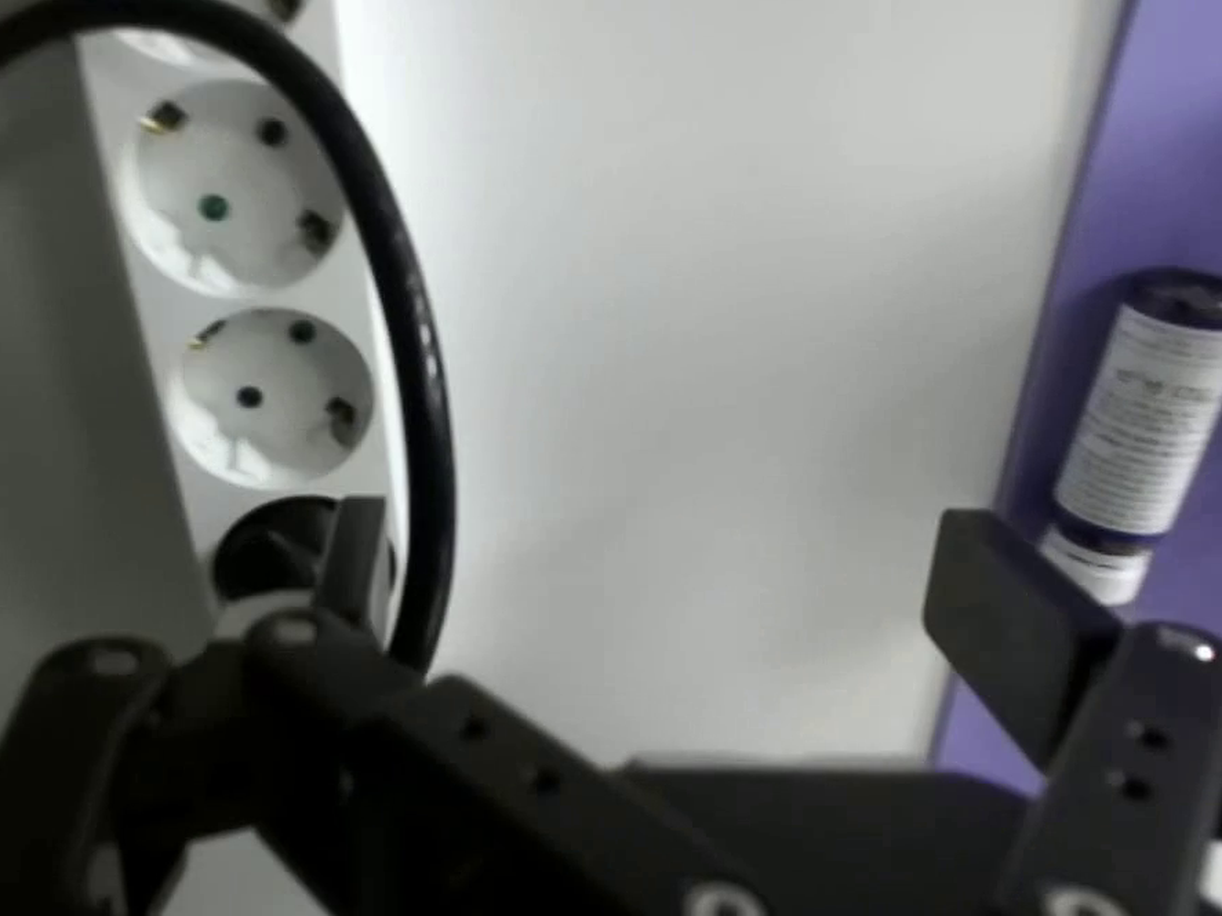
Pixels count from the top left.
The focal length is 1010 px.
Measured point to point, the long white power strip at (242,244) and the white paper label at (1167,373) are 195 millimetres apart.
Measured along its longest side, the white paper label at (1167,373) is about 49 millimetres.
